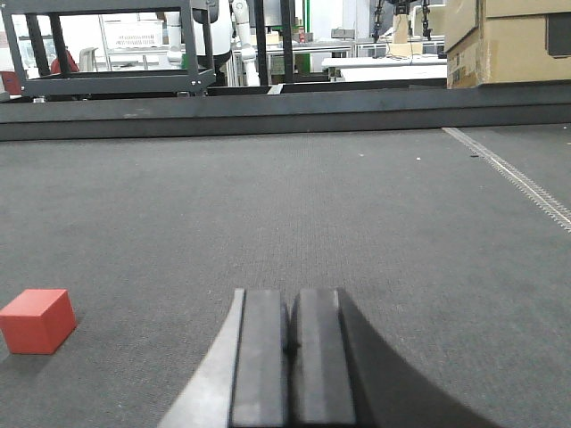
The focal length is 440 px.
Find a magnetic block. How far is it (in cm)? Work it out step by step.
Location: (38, 320)
Edge pixels: (38, 290), (38, 353)
Span in the image = 353 - 290 = 63 px
Real span ≈ 4.7 cm
Distance from the camera = focal length × real span / span in the image = 440 × 4.7 / 63 = 32.8 cm
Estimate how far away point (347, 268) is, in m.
0.425
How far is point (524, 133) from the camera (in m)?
0.835
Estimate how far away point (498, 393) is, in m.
0.279
